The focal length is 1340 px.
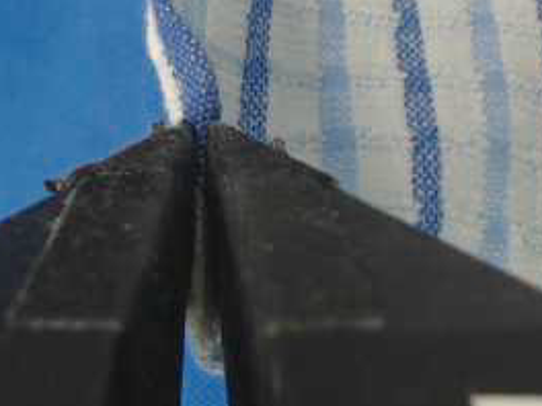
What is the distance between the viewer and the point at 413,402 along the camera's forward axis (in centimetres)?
8.1

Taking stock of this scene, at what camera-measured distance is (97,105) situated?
0.937ft

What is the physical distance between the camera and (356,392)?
8.2cm

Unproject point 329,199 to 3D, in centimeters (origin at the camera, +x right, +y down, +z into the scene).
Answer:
(0.5, 0.0, 12.4)

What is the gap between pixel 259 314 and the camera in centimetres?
9.5

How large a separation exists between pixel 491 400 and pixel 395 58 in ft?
0.53

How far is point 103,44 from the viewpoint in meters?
0.29

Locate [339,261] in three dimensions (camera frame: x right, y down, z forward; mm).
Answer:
(5, 4, 104)

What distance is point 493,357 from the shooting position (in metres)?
0.09

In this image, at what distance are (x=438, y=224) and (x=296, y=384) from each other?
0.15 m

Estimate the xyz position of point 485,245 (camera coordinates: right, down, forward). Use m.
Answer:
(0.037, 0.007, 0.236)

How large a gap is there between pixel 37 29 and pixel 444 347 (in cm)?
21.8

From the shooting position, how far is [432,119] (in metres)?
0.24

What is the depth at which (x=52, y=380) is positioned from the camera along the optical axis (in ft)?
0.27

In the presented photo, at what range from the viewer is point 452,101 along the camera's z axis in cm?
23.8
